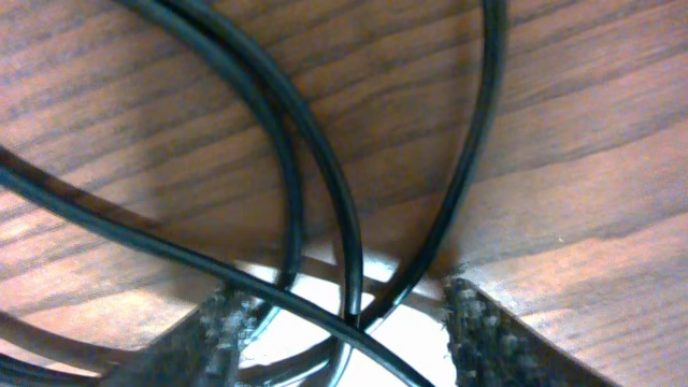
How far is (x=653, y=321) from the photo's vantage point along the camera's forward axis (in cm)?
10.5

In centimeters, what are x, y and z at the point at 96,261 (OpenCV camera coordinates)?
(-6.6, 1.9, 9.3)

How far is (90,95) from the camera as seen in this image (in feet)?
0.259

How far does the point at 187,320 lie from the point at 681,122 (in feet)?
0.409

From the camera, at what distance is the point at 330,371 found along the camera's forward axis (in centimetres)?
10.3

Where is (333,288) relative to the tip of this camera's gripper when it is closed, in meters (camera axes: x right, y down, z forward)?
(-0.002, -0.008, 0.003)

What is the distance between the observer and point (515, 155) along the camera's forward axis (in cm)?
8.7

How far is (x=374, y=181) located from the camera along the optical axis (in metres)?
0.088

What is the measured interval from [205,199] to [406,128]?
0.174ft

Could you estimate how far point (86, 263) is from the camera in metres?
0.093

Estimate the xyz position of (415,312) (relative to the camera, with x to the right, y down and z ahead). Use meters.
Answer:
(0.022, 0.035, 0.101)

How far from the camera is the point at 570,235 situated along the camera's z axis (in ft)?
0.310

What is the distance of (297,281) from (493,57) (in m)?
0.074

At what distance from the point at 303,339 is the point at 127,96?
78mm

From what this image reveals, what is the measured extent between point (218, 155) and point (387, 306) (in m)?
0.061

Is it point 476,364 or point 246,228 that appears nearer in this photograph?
point 476,364

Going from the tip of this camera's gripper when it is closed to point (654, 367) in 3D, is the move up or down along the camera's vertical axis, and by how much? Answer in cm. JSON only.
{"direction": "down", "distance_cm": 2.1}

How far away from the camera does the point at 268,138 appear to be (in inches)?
3.29

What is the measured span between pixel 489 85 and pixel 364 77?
0.029 m

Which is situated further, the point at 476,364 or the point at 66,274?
the point at 66,274

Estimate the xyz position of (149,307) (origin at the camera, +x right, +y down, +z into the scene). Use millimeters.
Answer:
(-54, 33, 98)

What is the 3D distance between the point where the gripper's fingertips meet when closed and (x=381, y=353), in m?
0.015

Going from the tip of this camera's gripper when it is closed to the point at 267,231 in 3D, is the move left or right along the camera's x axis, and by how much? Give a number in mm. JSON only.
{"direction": "left", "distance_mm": 19}

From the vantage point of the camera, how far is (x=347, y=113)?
0.082 meters
